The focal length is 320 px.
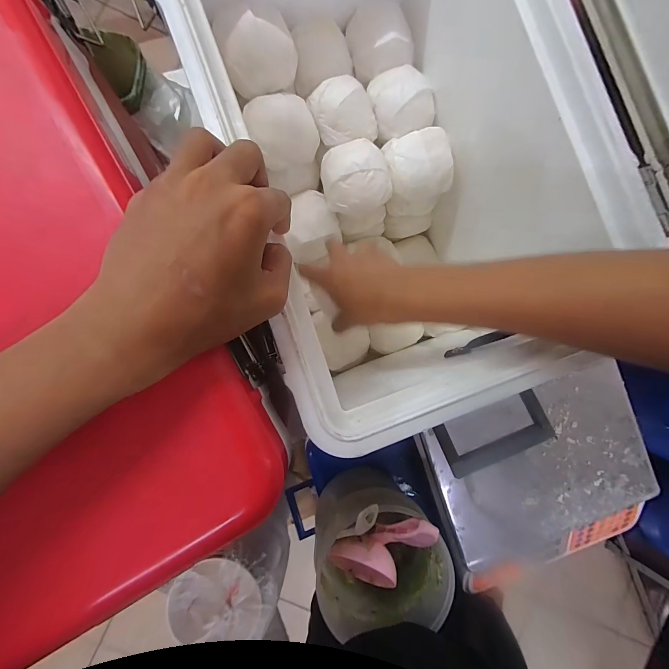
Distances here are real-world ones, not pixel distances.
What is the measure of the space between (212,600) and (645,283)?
0.601 metres

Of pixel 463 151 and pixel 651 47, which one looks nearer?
pixel 651 47

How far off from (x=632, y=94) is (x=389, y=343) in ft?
1.120

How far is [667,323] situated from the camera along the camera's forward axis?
0.609 feet

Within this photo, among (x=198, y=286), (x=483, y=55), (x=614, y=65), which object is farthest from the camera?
(x=483, y=55)

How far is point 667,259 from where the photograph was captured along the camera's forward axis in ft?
0.632

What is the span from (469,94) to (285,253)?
326 millimetres

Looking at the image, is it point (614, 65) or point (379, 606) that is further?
point (379, 606)

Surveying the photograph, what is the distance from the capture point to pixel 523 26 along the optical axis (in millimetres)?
279

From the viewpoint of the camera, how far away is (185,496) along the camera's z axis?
7.22 inches

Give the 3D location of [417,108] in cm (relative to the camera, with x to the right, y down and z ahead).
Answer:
(10.4, -28.4, 40.3)

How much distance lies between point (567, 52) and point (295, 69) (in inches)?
10.88

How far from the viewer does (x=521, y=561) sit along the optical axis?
48.5 centimetres

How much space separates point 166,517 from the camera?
0.599ft

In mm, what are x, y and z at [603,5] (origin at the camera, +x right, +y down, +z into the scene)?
(212, -260, 253)

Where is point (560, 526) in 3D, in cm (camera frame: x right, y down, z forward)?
(34.3, 29.3, 48.9)

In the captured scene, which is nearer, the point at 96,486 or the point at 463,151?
the point at 96,486

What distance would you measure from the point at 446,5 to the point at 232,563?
736mm

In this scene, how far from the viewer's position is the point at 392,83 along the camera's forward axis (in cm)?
38.9

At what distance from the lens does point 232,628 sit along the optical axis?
1.469ft

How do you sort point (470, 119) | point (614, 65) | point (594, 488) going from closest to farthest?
1. point (614, 65)
2. point (470, 119)
3. point (594, 488)

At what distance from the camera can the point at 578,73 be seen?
0.264 metres

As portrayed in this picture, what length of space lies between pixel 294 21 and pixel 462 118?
233mm
